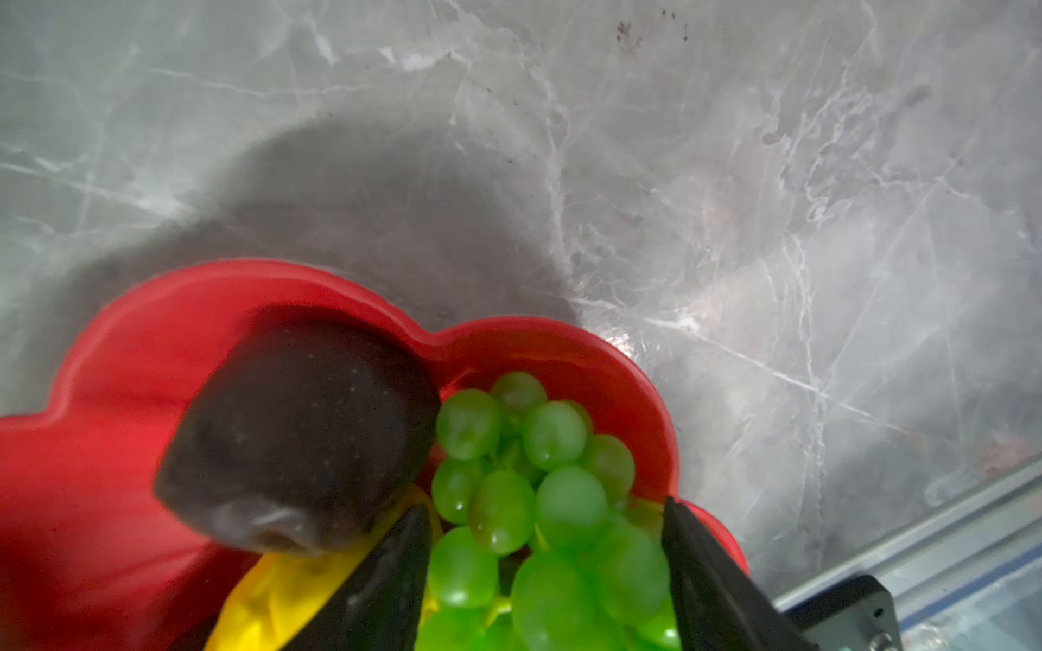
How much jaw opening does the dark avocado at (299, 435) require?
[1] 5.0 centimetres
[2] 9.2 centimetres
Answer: [1] 5.0 centimetres
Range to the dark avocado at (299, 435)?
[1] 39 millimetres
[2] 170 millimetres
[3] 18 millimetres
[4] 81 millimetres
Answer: [4] 81 millimetres
